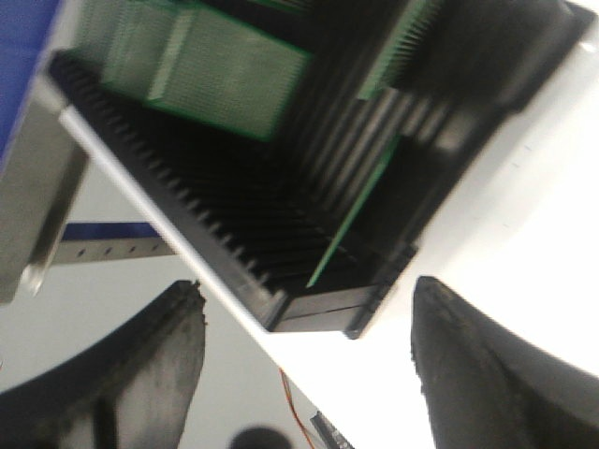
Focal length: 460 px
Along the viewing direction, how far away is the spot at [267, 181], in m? 0.291 m.
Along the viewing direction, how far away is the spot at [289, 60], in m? 0.262 m.
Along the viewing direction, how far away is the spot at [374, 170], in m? 0.246 m.
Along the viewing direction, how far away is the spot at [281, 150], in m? 0.283 m.
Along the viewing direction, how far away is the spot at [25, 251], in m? 0.534 m.
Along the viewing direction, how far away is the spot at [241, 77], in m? 0.257 m.
